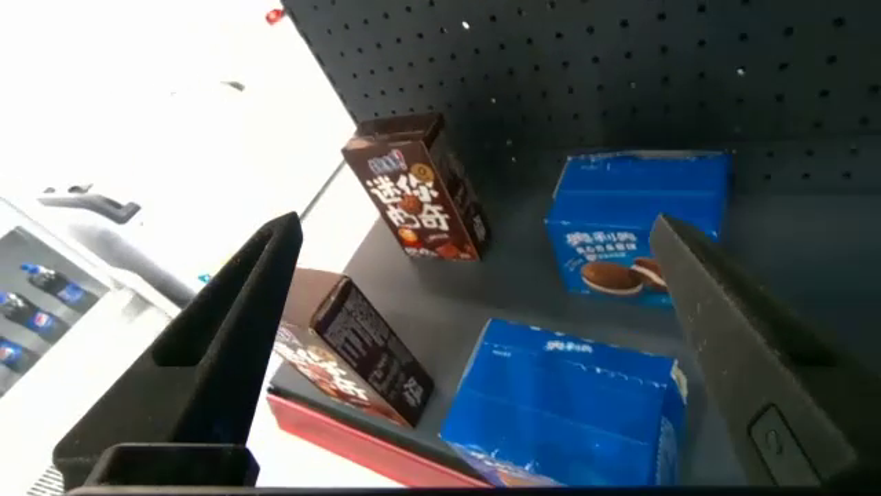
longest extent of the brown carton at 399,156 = 0.15 m.
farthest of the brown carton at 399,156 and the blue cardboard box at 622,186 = The brown carton.
